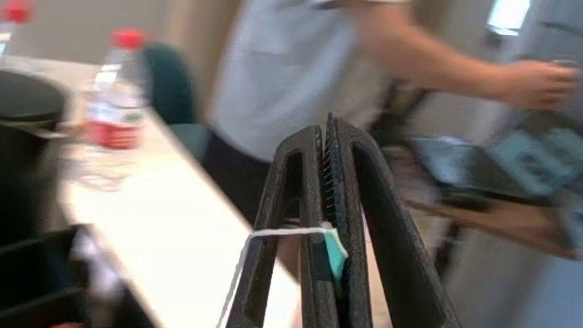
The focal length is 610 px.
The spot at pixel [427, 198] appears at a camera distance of 121 centimetres.
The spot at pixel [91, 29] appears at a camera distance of 221 centimetres.
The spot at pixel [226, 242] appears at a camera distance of 75 centimetres.
